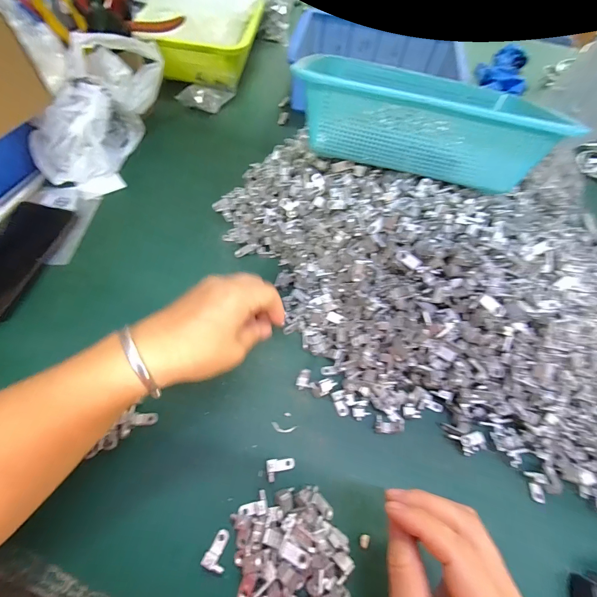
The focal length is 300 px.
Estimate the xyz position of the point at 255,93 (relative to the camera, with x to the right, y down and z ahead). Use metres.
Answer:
(-0.080, -0.382, 0.558)

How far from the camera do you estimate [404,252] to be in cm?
29.7

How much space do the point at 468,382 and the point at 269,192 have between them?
307 mm

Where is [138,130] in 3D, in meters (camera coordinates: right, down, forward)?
(-0.254, -0.267, 0.476)

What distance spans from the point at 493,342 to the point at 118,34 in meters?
0.584

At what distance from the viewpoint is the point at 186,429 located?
0.286m

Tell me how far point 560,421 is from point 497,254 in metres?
0.174

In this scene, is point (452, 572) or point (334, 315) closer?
point (452, 572)

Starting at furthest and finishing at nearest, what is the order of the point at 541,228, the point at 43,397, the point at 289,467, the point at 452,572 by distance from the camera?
the point at 541,228, the point at 289,467, the point at 43,397, the point at 452,572

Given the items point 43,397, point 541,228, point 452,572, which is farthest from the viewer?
point 541,228

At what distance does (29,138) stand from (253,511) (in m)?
0.511

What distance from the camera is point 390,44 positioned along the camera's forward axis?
1.925 feet

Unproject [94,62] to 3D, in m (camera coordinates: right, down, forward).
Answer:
(-0.268, -0.309, 0.393)

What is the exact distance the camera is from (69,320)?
342 mm

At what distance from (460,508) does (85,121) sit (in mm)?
552

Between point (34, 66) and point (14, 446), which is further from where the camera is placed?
point (34, 66)

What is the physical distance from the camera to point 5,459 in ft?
0.563

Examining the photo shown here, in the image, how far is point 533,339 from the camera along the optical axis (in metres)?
0.288

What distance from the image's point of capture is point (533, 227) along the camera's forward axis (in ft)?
1.001

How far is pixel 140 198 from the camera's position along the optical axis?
0.425m

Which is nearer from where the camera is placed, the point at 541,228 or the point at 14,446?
the point at 14,446

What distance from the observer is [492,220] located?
1.047 feet

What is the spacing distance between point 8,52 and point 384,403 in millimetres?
518
